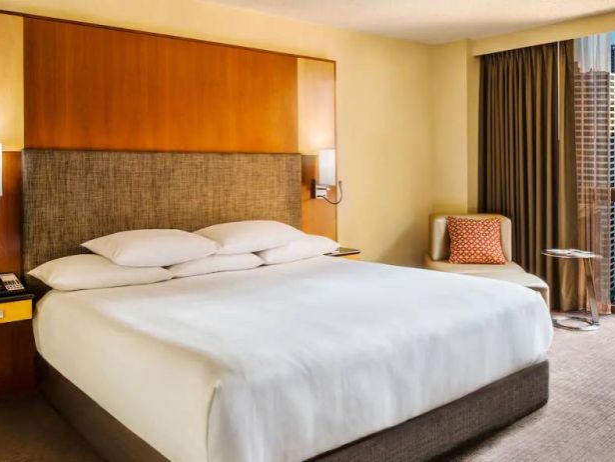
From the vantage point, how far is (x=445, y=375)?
7.44 feet

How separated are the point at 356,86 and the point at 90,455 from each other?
3.38 meters

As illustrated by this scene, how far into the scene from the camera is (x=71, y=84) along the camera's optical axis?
10.9 ft

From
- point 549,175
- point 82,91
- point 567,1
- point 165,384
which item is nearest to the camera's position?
point 165,384

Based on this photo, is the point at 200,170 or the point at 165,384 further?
the point at 200,170

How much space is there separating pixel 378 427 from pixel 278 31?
10.2ft

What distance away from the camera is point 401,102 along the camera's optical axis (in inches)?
204

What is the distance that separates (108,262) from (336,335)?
1.49 meters

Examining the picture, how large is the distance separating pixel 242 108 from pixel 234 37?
490 mm

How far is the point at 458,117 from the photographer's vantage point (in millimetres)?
5260

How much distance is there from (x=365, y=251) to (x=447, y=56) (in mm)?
1863

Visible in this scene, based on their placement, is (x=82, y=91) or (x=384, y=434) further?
(x=82, y=91)

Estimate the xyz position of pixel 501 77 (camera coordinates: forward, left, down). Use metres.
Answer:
(5.04, -1.61, -1.27)

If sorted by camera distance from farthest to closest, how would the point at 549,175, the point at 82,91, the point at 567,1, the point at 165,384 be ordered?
the point at 549,175
the point at 567,1
the point at 82,91
the point at 165,384

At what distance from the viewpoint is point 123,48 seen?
350 centimetres

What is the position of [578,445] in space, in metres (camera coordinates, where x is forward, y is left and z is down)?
(2.46, -1.10, 0.87)

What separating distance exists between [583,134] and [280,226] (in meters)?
2.53

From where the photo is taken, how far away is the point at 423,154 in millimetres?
5404

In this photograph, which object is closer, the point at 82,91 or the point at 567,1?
the point at 82,91

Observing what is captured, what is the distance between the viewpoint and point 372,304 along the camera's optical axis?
8.21 ft

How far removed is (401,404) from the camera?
83.3 inches

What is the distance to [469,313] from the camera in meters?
2.48

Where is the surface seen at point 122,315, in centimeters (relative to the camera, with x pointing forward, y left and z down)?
(235, 71, 32)
